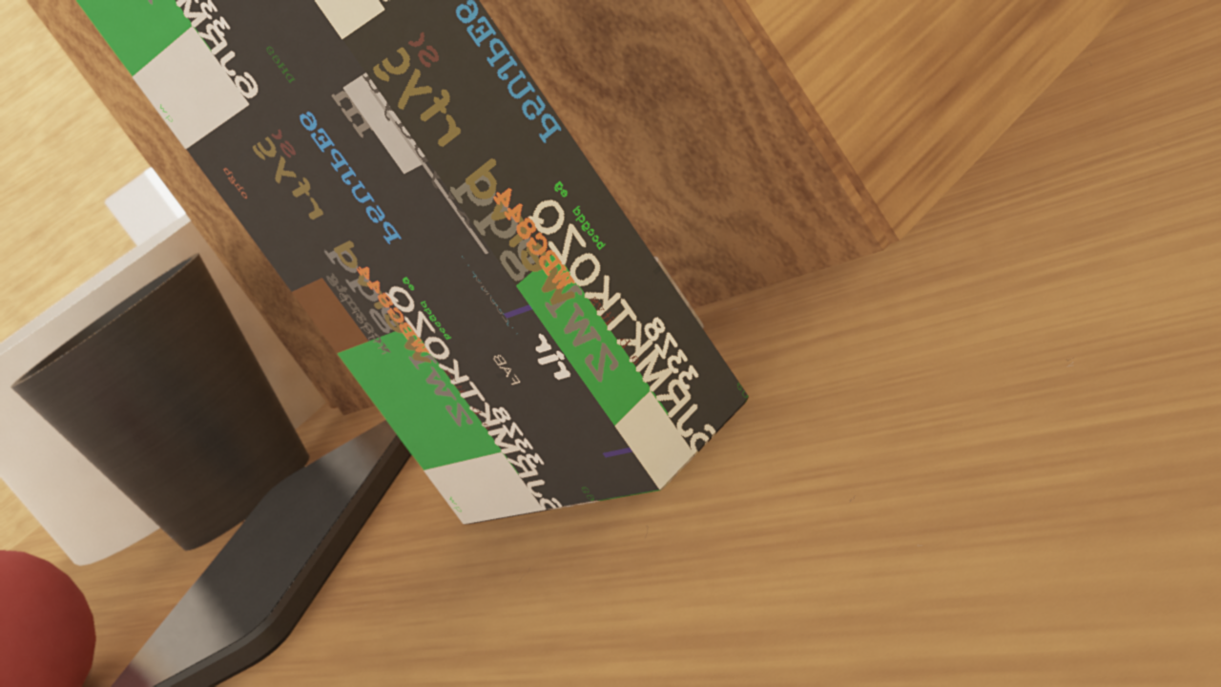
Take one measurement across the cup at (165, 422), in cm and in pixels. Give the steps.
Actual size ≈ 6.9 cm
Endpoints: (99, 470), (256, 358)
Size in pixels = √((256 - 99)² + (470 - 358)²) = 193 px
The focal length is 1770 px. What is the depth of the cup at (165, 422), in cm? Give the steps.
Depth = focal length × actual size / size in pixels = 1770 × 6.9 / 193 = 63.3 cm
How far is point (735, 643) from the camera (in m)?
0.299
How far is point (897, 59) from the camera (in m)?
0.457
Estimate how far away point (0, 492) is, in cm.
429.6
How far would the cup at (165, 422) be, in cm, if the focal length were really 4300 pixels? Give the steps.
Depth = focal length × actual size / size in pixels = 4300 × 6.9 / 193 = 153.7 cm
